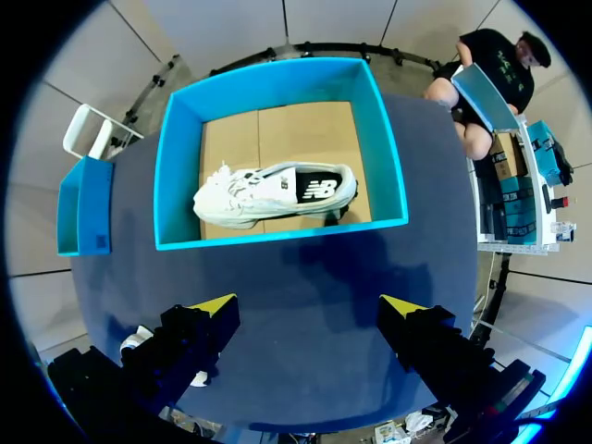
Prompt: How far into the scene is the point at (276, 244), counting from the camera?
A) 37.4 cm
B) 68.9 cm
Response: A

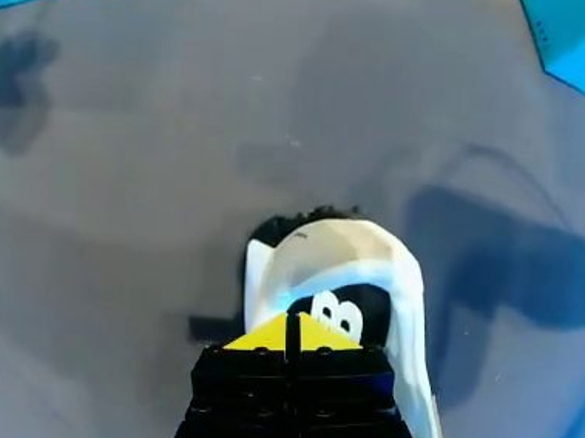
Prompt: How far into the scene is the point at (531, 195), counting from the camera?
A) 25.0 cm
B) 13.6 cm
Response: A

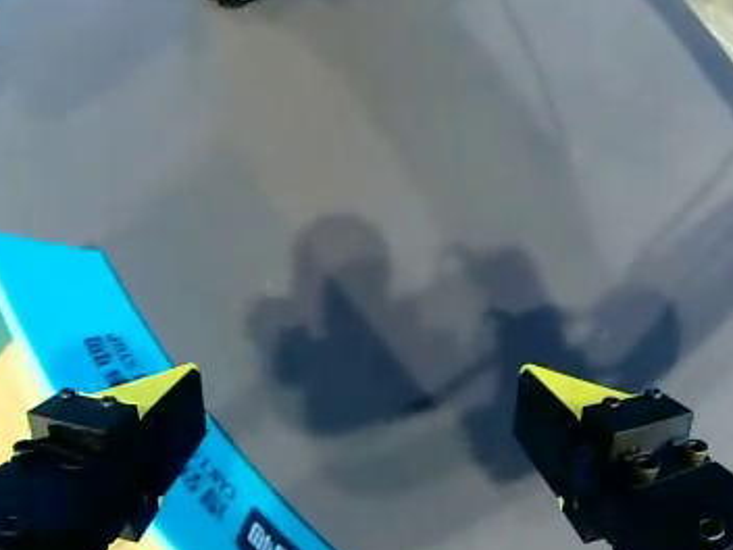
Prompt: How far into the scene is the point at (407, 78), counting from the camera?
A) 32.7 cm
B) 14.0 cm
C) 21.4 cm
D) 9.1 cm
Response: A

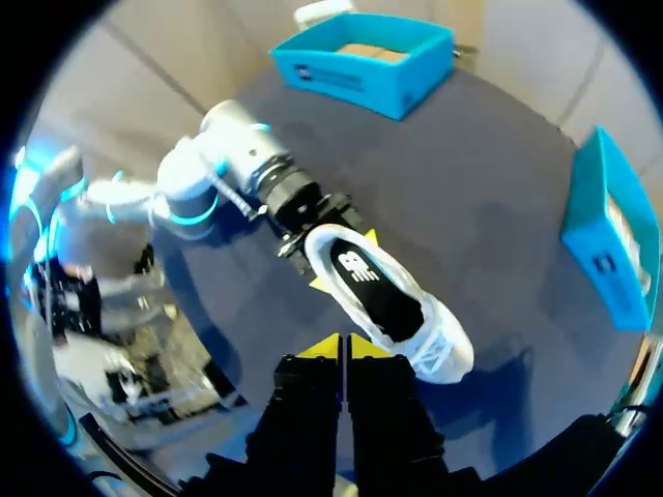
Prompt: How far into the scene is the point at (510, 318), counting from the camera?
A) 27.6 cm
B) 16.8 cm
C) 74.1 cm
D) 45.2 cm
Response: A

